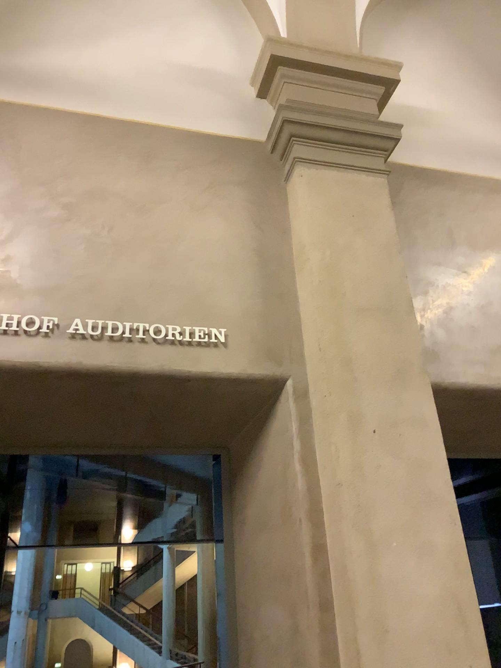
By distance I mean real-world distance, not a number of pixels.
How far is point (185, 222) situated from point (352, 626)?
6.47 ft

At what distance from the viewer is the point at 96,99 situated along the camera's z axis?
3092 millimetres

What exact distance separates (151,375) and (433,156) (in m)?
2.40

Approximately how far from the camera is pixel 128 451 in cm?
291

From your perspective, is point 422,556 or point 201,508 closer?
point 422,556

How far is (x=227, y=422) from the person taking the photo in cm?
281

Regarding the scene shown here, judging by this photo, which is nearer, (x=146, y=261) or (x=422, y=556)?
(x=422, y=556)

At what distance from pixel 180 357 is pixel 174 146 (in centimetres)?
128

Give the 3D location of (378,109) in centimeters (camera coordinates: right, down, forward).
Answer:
(79, -132, 339)

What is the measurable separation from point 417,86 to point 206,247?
2.26 meters

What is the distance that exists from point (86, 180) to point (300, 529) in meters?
1.96

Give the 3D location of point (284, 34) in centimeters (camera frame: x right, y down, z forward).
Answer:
(22, -182, 346)

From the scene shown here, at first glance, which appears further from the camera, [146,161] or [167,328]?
[146,161]

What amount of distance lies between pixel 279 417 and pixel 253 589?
79cm

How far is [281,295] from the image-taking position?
2.82 m

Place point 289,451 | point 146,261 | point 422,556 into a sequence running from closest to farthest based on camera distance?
point 422,556
point 289,451
point 146,261

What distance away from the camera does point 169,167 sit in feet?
9.88

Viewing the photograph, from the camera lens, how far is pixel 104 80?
3.17 m

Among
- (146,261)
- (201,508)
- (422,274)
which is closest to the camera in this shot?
(146,261)

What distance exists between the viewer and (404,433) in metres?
2.43

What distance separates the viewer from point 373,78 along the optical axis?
3.36 metres

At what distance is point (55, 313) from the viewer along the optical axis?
246 cm

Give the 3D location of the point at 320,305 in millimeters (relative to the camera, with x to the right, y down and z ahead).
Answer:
(340, -103, 2641)
